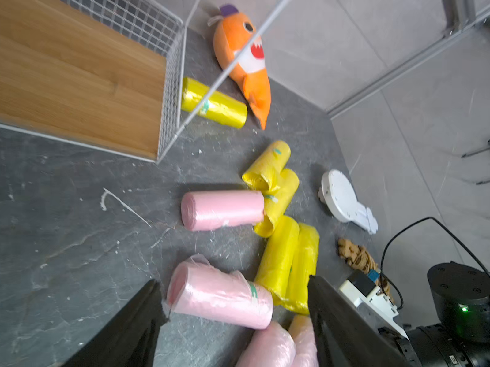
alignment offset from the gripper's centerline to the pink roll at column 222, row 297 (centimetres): 1.6 to the left, then 13.8 down
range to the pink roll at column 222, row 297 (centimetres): 23.9
